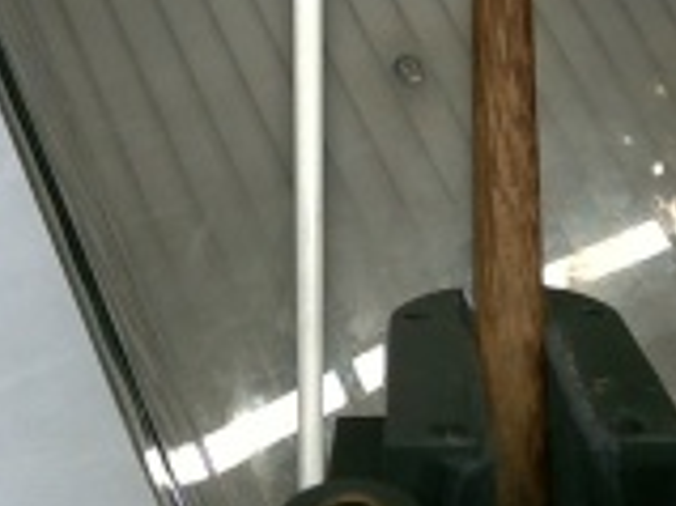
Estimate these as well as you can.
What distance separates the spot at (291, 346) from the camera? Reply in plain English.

Approximately 19.4 cm.

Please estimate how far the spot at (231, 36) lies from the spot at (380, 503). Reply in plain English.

16.5 cm or so.

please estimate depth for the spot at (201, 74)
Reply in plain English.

About 21.5 cm from the camera.

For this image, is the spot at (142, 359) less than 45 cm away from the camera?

yes

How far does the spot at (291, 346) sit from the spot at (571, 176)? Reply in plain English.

About 7.4 cm apart.

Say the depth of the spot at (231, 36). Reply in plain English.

Roughly 21.9 cm.

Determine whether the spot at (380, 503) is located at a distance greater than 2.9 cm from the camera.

yes

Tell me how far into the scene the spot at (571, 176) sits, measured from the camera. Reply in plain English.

Somewhere near 20.7 cm.

